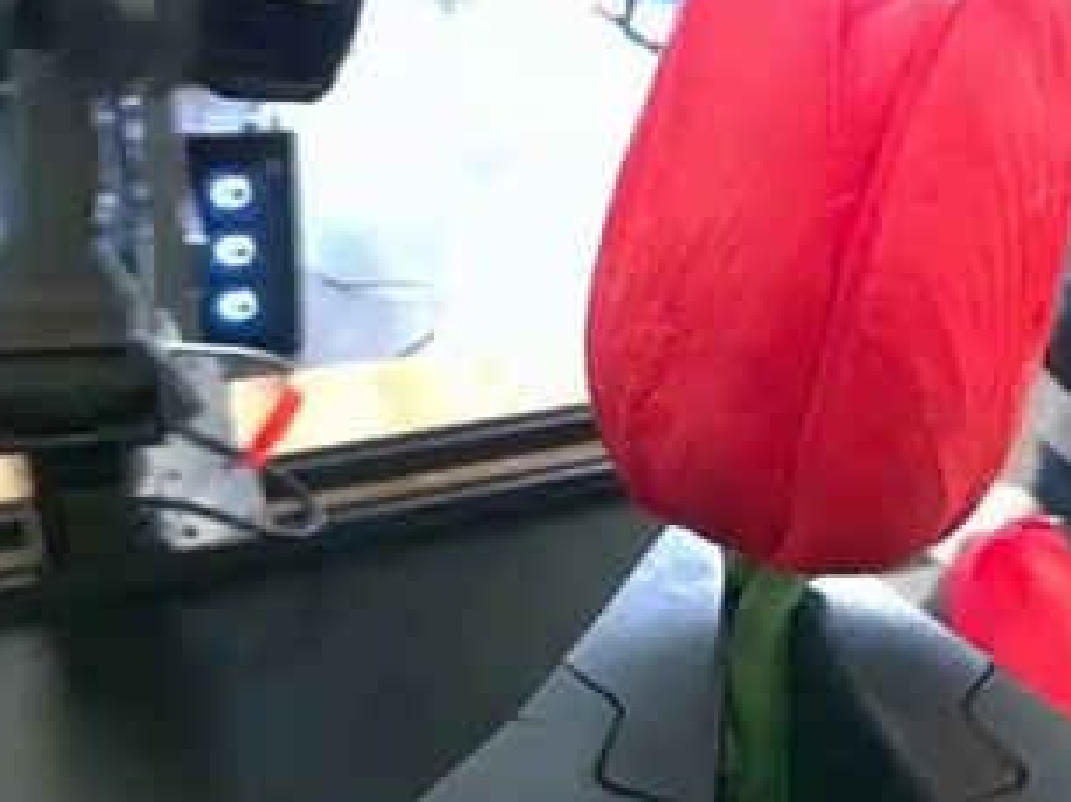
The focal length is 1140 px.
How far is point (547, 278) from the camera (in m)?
2.800
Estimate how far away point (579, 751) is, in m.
0.064
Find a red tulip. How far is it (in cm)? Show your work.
Position in the image: (855, 155)
Edge pixels: (619, 185), (1055, 288)
Apparent size = √((1055 − 619)² + (288 − 185)²) = 448 px
Real size ≈ 3.3 cm
Distance from the camera = focal length × real size / apparent size = 1140 × 3.3 / 448 = 8.4 cm
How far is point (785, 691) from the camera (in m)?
0.088
